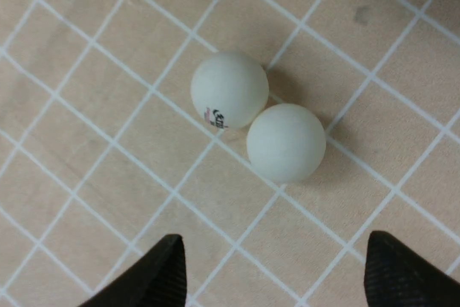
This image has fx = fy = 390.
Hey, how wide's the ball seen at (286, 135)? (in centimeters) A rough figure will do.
4 centimeters.
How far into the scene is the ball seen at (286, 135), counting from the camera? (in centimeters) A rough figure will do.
18 centimeters.
